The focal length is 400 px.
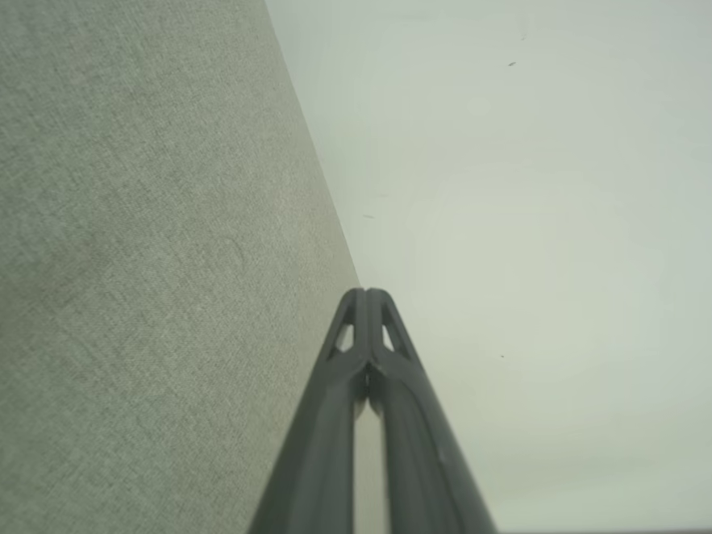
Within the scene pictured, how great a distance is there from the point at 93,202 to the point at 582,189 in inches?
24.14

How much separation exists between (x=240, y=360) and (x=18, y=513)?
0.118 m

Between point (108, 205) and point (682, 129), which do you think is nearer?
point (108, 205)

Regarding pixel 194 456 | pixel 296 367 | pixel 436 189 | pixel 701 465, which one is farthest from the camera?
pixel 701 465

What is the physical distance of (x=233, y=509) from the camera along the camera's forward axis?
19.8 cm

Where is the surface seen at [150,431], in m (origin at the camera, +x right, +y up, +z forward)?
(-0.085, -0.068, 0.156)

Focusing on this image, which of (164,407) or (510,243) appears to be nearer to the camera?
(164,407)

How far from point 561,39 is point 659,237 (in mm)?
313

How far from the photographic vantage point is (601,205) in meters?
0.568

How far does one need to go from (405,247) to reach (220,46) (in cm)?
48.7

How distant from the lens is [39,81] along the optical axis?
133 millimetres

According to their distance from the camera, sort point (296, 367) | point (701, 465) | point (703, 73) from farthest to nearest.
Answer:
point (701, 465), point (703, 73), point (296, 367)

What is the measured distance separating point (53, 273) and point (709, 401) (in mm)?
999

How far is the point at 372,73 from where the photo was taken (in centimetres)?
55.7

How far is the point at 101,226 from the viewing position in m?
0.148

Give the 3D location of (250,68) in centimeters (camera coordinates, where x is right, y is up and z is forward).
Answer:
(-7.7, 14.7, 29.3)

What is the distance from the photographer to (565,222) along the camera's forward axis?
596mm

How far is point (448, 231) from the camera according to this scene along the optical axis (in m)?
0.666

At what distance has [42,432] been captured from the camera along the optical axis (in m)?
0.119

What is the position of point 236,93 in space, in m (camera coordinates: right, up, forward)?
(-0.079, 0.116, 0.264)

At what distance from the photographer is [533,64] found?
0.526 m

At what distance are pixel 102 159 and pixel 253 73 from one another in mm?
180

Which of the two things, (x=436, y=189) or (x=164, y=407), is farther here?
(x=436, y=189)
